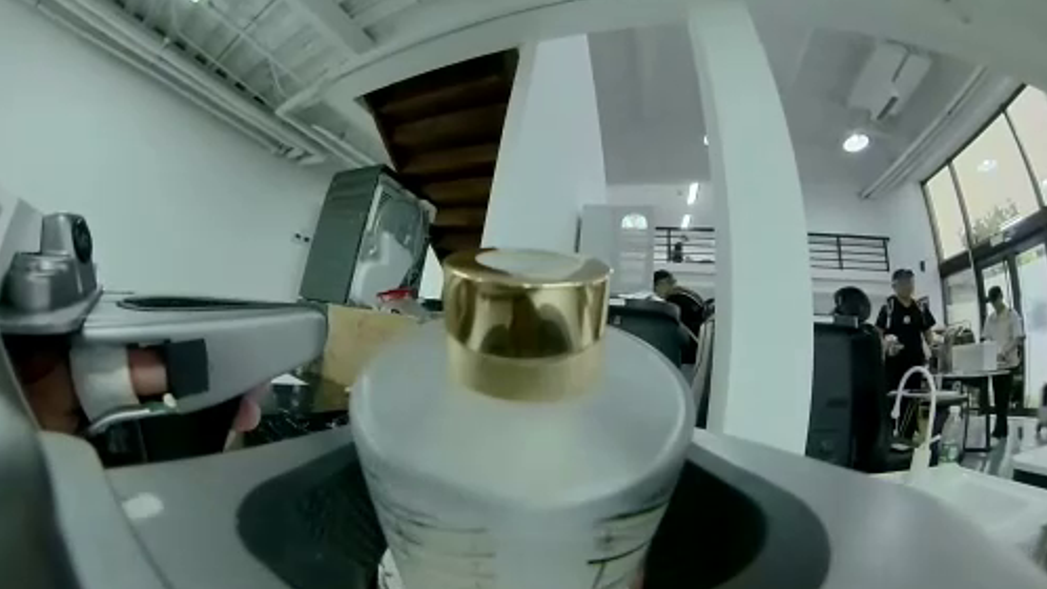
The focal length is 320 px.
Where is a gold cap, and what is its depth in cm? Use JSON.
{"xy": [522, 314], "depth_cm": 6.6}
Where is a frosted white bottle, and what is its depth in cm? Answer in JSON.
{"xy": [522, 436], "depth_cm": 6.4}
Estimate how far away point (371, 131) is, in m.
2.381
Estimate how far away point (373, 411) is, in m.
0.070
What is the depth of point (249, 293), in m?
2.443
